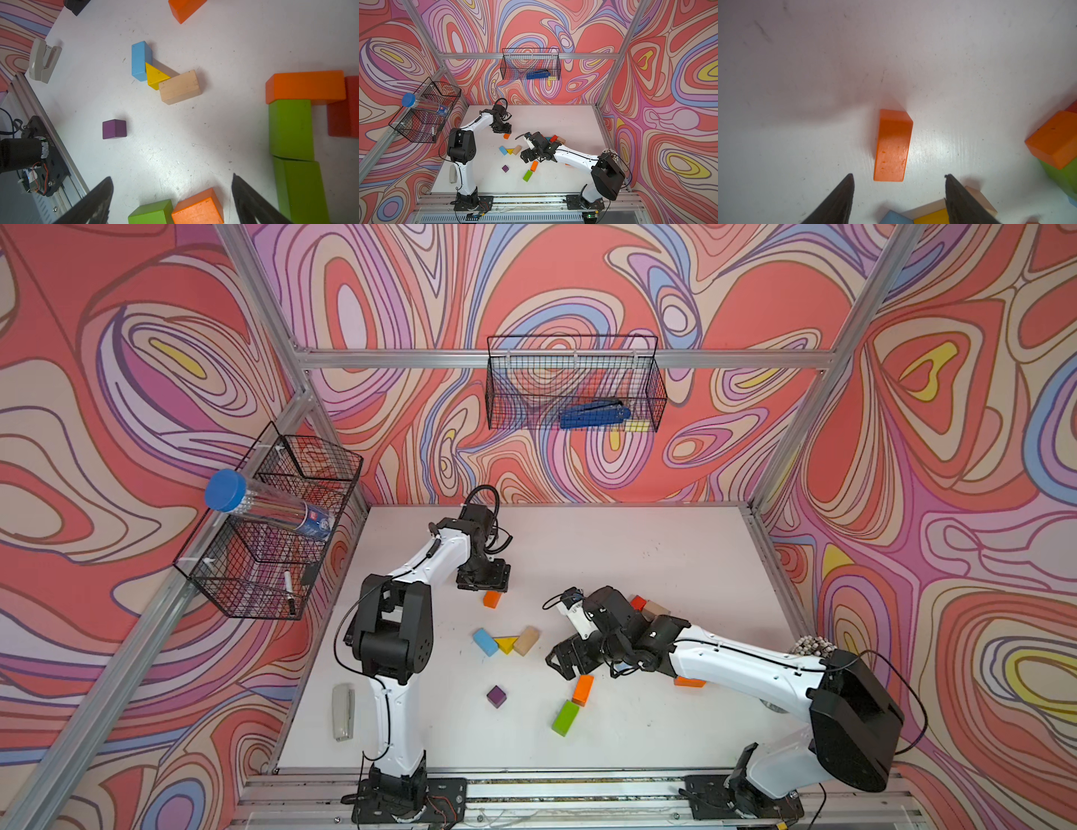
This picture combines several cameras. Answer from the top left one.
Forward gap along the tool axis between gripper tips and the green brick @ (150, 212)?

0.037 m

